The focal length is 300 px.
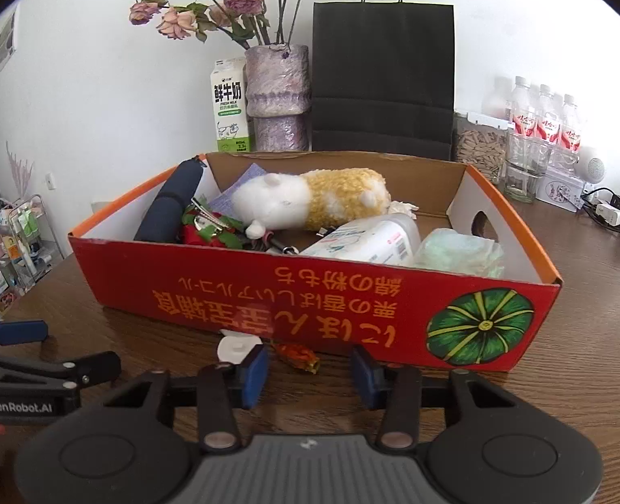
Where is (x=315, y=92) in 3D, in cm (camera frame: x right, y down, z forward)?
(1.0, -29.7, 50.3)

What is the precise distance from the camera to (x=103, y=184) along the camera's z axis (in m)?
0.94

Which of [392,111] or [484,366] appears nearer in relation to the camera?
[484,366]

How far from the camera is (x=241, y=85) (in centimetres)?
55.4

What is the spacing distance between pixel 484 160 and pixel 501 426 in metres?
0.54

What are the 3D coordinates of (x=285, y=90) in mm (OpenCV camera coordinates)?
(-46, -307, 510)

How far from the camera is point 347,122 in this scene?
0.52m

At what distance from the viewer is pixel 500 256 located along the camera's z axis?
0.516 ft

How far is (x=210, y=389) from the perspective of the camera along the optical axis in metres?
0.07

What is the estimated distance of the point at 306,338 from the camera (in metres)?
0.17

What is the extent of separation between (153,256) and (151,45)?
2.754 ft

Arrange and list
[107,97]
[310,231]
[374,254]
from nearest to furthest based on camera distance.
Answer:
[374,254], [310,231], [107,97]

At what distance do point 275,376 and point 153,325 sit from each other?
0.349 ft

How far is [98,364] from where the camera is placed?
0.450ft

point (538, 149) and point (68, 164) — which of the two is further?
point (68, 164)

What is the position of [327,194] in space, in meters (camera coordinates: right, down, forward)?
(0.015, -0.049, 0.254)

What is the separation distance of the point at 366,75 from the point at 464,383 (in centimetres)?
52.9

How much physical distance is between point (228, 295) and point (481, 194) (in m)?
0.24

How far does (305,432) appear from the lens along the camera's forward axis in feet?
0.44

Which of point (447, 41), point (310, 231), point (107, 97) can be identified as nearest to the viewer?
point (310, 231)

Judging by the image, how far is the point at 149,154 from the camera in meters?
0.81

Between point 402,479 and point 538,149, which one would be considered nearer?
point 402,479

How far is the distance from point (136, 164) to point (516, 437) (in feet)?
3.50
